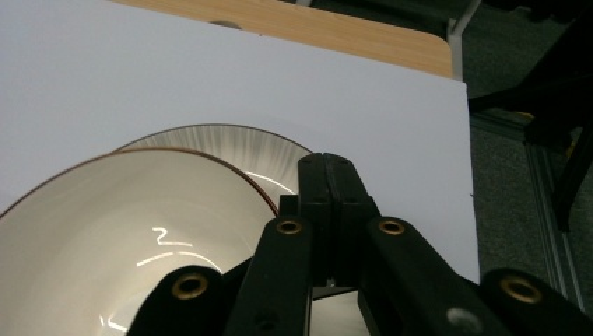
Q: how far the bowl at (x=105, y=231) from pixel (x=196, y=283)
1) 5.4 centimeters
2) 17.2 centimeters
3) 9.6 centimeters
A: 3) 9.6 centimeters
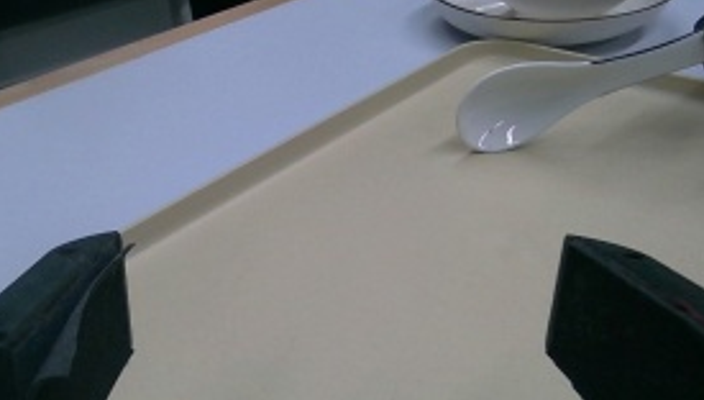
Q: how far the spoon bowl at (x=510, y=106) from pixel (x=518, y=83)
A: 1.3 centimeters
